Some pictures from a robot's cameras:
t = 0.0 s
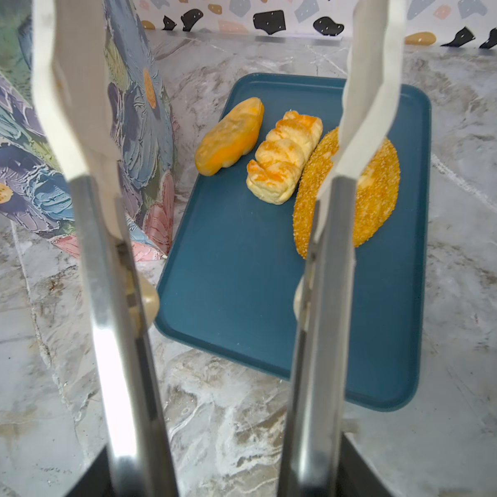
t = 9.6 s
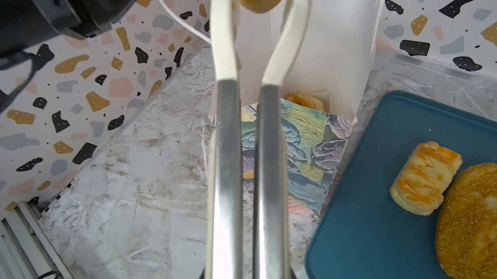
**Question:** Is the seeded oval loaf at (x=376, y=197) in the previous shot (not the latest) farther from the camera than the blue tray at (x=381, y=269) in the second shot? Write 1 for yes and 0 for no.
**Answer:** 0

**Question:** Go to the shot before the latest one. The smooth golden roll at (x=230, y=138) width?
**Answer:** 5.3 cm

